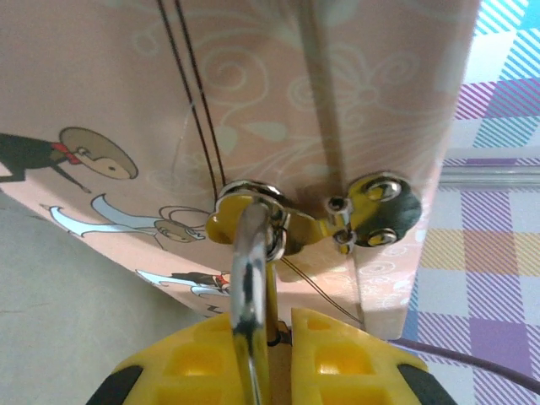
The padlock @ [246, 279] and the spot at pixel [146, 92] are 32 millimeters apart.
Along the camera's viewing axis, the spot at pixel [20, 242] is 92 millimeters out.
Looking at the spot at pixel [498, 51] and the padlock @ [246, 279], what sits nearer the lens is the padlock @ [246, 279].
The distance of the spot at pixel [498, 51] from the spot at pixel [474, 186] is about 329 millimeters.
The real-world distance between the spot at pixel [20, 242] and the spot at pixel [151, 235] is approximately 42 millimeters.
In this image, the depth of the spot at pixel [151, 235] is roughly 82 millimeters.
